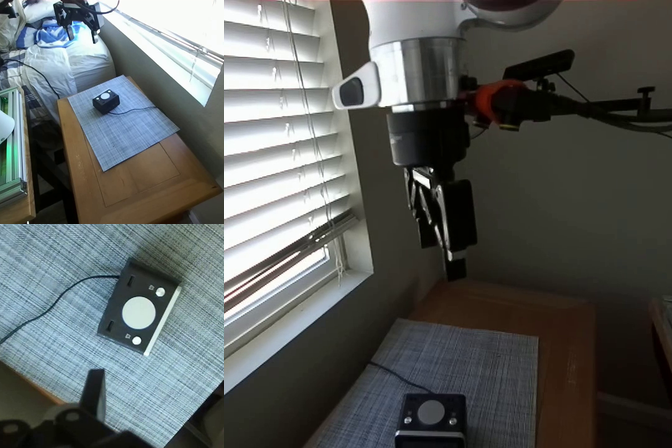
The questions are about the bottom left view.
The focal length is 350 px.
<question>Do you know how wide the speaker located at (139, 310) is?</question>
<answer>Side to side, the width of the speaker located at (139, 310) is about 7.0 cm.</answer>
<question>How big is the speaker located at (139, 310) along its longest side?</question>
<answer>Physically, the speaker located at (139, 310) is about 9.9 cm in length.</answer>
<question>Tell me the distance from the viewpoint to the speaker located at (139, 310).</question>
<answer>As far as I can tell, the speaker located at (139, 310) is 40.9 cm from the camera.</answer>
